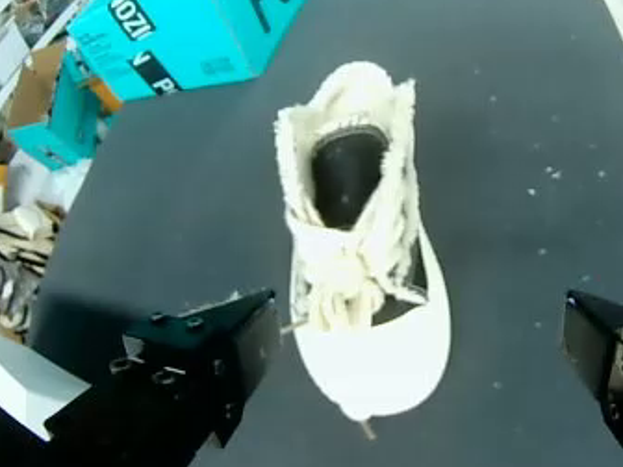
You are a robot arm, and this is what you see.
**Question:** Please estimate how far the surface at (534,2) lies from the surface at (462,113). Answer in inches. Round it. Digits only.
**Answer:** 8

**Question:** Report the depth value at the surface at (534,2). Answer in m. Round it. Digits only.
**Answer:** 0.34

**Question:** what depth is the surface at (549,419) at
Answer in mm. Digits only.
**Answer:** 186

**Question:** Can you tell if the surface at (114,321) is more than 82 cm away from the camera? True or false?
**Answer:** false

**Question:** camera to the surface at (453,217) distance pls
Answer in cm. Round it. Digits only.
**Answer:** 27

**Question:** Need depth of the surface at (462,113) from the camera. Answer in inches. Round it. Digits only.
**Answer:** 12

